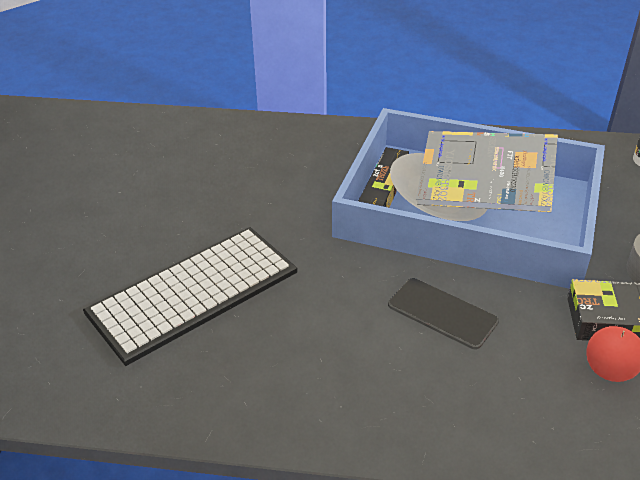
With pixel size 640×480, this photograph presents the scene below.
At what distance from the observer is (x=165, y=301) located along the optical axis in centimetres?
114.0

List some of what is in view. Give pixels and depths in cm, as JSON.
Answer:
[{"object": "keyboard", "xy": [187, 294], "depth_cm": 115.0}]

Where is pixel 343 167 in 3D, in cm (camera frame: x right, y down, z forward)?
(4.4, -13.5, 142.4)

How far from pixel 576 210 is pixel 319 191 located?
1.461ft

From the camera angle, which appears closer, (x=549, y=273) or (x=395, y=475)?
(x=395, y=475)

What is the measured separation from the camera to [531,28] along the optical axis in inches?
140.09

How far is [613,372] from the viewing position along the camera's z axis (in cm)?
100.3

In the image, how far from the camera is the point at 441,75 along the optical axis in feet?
10.600

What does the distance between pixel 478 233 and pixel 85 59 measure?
2.664m

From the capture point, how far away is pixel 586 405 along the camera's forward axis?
3.312 feet

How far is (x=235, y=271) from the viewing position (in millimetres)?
1188

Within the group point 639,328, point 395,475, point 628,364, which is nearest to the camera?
point 395,475

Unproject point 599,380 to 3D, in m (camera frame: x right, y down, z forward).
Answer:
(0.379, 0.191, 1.041)

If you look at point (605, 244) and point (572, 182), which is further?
point (572, 182)

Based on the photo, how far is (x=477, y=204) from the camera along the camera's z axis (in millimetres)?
1232

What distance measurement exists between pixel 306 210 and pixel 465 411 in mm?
476

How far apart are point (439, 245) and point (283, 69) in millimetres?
1503

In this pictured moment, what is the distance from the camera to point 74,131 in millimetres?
1527
